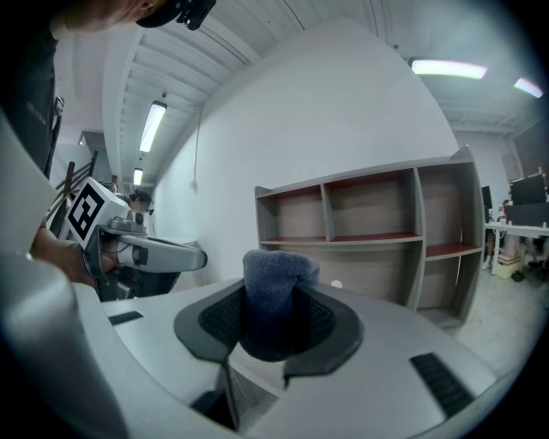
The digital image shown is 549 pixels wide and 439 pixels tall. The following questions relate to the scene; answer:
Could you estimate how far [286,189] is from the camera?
0.521 m

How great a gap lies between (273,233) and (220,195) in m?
0.620

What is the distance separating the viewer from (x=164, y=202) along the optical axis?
2315mm

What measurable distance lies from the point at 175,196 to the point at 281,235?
1.998 metres

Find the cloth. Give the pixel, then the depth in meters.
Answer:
(276, 300), 0.083 meters

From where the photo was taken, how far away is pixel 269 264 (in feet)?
0.263

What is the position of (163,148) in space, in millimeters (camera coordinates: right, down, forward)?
(-2457, -1511, 2189)

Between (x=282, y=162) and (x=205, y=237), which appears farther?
(x=205, y=237)

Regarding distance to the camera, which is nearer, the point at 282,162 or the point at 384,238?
the point at 384,238

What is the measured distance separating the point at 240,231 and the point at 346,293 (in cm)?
86.2

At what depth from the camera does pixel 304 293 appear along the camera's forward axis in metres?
0.080

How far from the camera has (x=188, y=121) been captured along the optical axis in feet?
5.534

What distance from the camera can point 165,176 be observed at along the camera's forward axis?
7.611 feet

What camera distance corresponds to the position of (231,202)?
940 millimetres

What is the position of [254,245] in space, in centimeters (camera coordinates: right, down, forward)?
(-12.2, 18.9, 81.4)

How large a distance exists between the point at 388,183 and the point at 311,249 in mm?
436

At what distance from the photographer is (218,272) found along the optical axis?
1.065 metres
